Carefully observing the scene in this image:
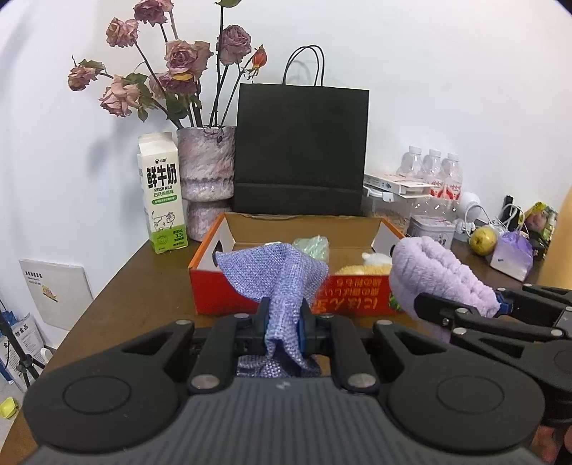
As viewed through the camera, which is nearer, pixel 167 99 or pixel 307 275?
pixel 307 275

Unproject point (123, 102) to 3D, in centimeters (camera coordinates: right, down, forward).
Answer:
(-26.1, -22.3, 33.5)

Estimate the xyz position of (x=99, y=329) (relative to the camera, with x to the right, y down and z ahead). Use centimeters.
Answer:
(-25.1, 12.4, 28.5)

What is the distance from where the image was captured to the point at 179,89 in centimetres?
36.9

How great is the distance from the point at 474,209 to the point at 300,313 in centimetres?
69.8

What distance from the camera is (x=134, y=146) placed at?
1.884ft

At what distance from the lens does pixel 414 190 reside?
492 mm

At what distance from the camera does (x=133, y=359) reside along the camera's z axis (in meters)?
0.062

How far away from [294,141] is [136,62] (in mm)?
470

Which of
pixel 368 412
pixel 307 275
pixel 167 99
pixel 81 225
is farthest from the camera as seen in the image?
pixel 81 225

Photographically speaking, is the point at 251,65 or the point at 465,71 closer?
the point at 251,65

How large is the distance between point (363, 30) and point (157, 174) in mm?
573

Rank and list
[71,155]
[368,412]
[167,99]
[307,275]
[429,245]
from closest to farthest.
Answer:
[368,412] < [307,275] < [429,245] < [167,99] < [71,155]

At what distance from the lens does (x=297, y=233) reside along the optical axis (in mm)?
535

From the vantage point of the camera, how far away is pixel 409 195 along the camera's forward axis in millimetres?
483

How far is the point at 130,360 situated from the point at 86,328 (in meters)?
0.333

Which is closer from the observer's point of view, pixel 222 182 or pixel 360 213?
pixel 222 182

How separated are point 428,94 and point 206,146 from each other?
1.821 ft

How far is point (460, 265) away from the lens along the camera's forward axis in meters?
0.164

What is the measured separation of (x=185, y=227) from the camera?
0.519 meters

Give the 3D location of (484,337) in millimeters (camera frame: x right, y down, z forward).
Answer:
(98, 48, 96)

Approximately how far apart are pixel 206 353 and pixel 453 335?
122 mm

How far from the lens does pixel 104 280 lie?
0.725 meters
